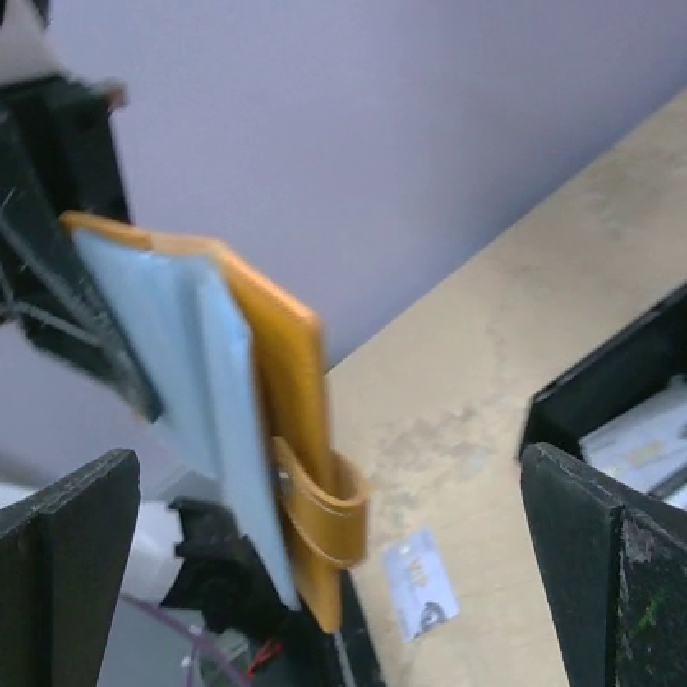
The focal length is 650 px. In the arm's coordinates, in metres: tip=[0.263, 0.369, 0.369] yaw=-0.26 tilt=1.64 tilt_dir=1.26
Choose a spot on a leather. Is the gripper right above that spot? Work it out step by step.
Leather: pixel (324, 493)
Where the gripper would land: (363, 484)
Offset right in the image ≈ -0.006 m
Offset up in the image ≈ -0.004 m
Image right, in the arm's axes = (cos(yaw), sin(yaw)) = (cos(-0.26), sin(-0.26)) = (0.966, -0.257)
Image up, in the arm's axes = (-sin(yaw), cos(yaw)) = (0.257, 0.966)
Move = offset right × image right + offset up × image up = -0.006 × (0.966, -0.257) + (-0.004) × (0.257, 0.966) = (-0.007, -0.002) m
Target = tip + move = (0.263, 0.369) + (-0.007, -0.002) = (0.256, 0.367) m
Length of the move = √((-0.007)² + (-0.002)²) = 0.007 m
Lined up (within 0.02 m)? 0.007 < 0.02, so yes
